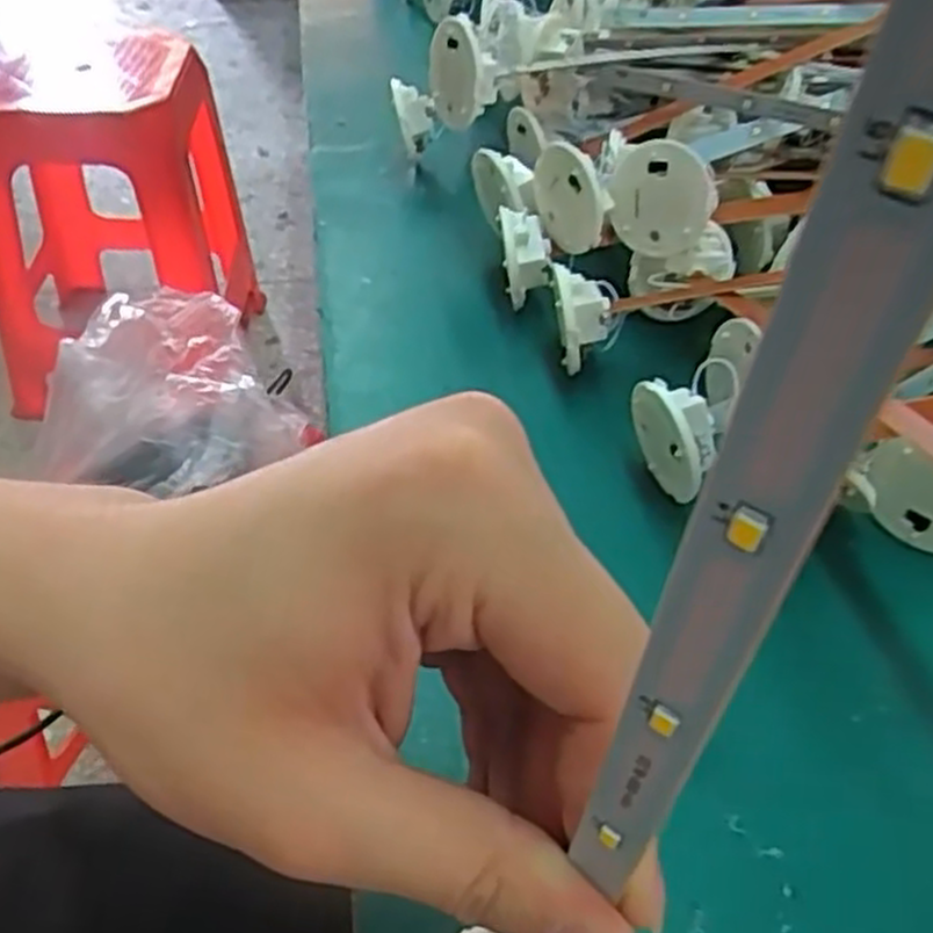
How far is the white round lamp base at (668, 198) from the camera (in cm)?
32.6
